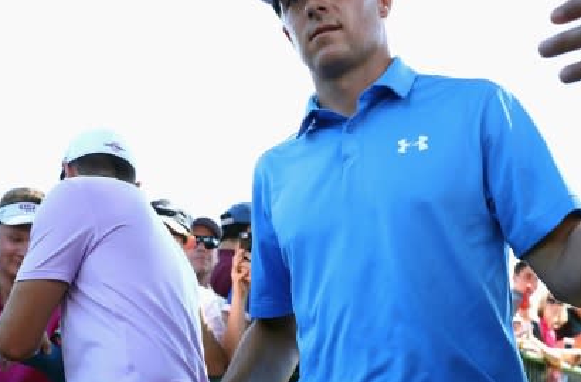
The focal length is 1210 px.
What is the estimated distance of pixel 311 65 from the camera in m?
3.11

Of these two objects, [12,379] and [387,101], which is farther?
[12,379]

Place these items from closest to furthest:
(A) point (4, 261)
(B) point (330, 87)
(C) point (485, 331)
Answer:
(C) point (485, 331), (B) point (330, 87), (A) point (4, 261)

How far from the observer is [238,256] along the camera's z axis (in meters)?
5.23

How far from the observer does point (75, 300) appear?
3449mm

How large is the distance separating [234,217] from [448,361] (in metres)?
3.80

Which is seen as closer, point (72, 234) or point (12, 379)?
point (72, 234)

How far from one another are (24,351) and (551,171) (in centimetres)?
163

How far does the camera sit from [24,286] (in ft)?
11.1

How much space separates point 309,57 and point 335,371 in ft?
2.79

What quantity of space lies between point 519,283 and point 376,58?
6.42 m

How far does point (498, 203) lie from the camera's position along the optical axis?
2.62 meters

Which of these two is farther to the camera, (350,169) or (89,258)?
(89,258)

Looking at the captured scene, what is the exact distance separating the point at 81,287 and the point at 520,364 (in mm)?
1323

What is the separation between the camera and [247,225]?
20.7 ft

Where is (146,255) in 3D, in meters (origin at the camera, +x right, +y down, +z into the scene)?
(-0.41, 0.18, 3.48)

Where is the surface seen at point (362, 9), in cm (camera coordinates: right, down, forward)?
(19, -47, 314)

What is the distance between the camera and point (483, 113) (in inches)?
107

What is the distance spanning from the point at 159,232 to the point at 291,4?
31.8 inches

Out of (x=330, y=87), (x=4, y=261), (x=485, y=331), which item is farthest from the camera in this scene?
(x=4, y=261)

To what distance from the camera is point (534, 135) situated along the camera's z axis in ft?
8.76

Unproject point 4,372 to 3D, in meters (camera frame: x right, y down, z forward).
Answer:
(-1.12, 0.72, 4.81)

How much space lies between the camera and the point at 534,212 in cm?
255
